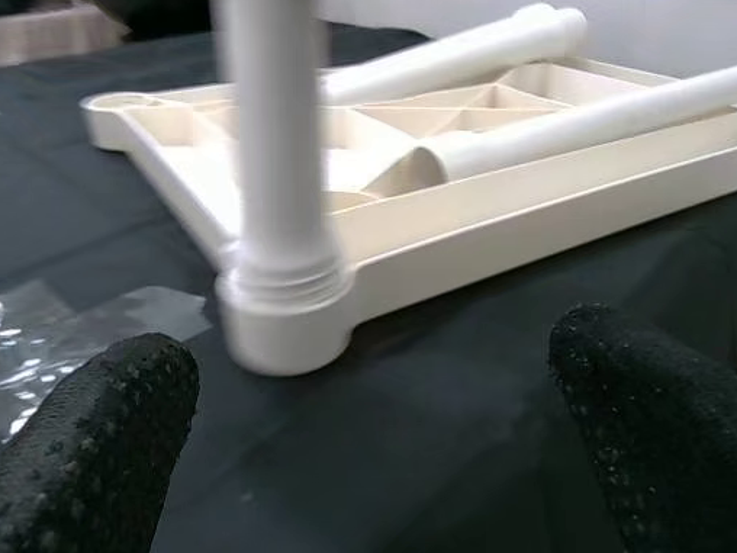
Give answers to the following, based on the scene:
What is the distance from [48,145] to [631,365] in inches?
20.34

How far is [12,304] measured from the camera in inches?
11.36

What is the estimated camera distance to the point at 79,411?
0.221 ft

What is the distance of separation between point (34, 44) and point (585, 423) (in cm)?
140.1

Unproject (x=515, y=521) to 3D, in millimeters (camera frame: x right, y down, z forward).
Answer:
(50, 84, 203)

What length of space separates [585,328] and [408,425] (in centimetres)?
14.0

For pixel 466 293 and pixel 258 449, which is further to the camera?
pixel 466 293

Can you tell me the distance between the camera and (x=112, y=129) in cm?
45.3

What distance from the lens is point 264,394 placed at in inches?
9.36

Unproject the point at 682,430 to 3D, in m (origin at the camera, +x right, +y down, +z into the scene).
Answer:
(0.037, 0.018, 0.071)

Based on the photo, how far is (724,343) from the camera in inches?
13.80

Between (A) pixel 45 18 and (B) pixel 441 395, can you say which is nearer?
(B) pixel 441 395

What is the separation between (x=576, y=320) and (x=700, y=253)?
0.955ft

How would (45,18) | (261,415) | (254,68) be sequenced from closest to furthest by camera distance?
(254,68)
(261,415)
(45,18)

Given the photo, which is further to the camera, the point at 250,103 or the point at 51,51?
the point at 51,51

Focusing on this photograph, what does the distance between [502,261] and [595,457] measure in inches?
8.73

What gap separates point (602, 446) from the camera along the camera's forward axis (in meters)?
0.085

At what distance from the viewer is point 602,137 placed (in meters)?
0.398

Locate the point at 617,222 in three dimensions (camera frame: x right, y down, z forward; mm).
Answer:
(140, -30, 344)

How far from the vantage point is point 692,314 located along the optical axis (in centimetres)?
32.7

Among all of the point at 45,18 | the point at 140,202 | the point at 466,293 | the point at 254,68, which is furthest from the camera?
the point at 45,18

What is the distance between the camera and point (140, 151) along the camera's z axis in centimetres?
41.7

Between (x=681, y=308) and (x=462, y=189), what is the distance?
13.1 cm
